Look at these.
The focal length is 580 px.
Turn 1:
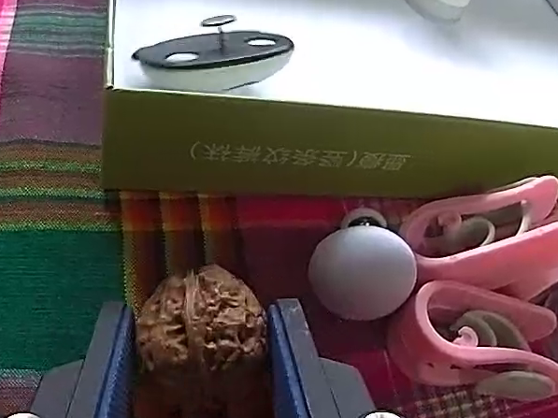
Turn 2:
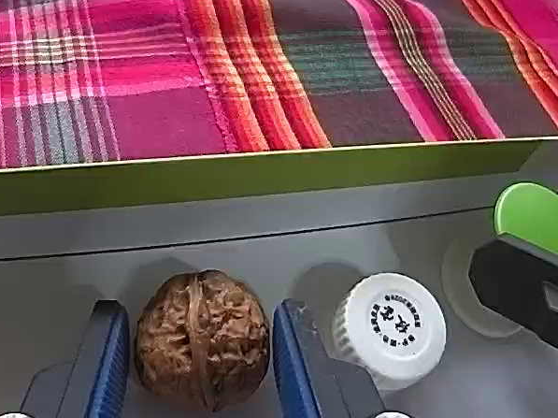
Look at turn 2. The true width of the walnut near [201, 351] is 2.7 centimetres.
